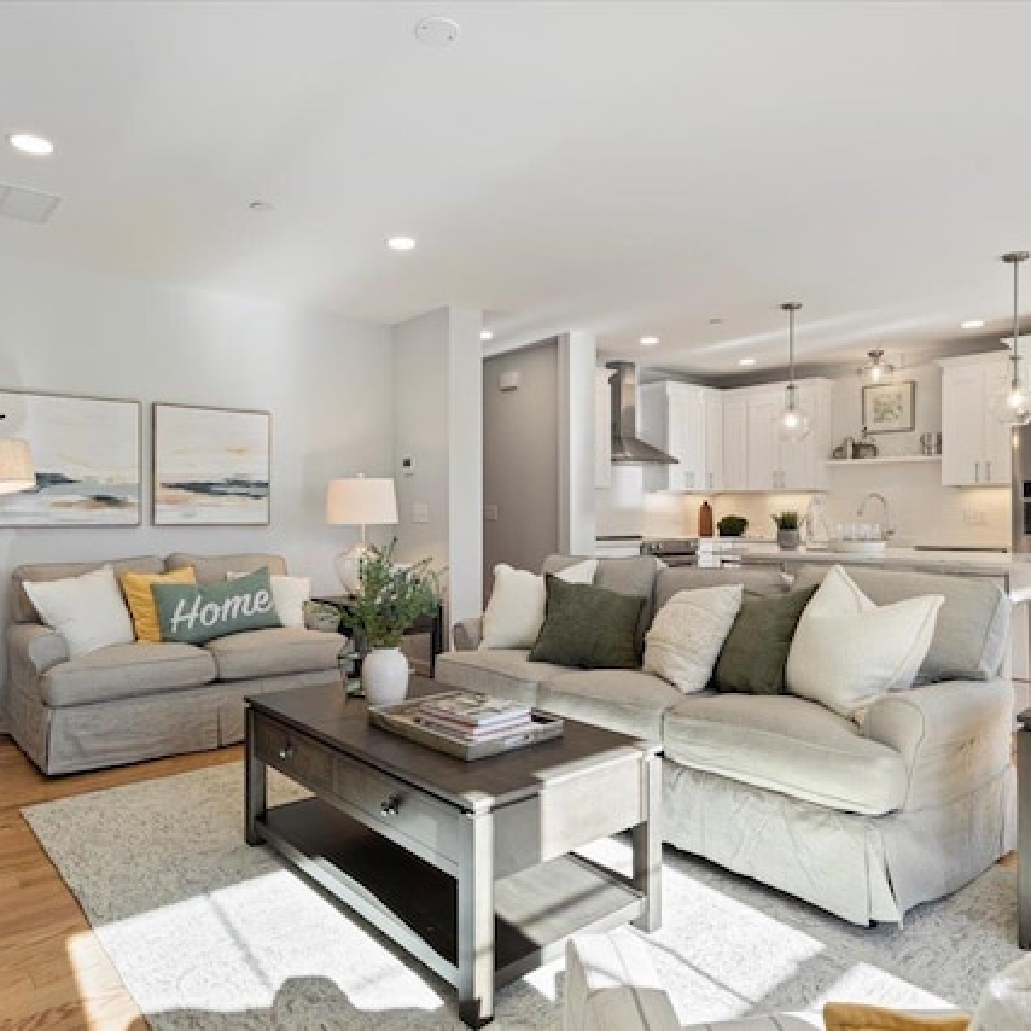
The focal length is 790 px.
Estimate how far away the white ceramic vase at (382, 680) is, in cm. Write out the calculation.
Edge pixels: (385, 647), (385, 706)
Physical size ≈ 19.6 cm
Size in the image = 706 − 647 = 59 px
Distance = focal length × physical size ÷ size in the image = 790 × 19.6 ÷ 59 = 262.4 cm
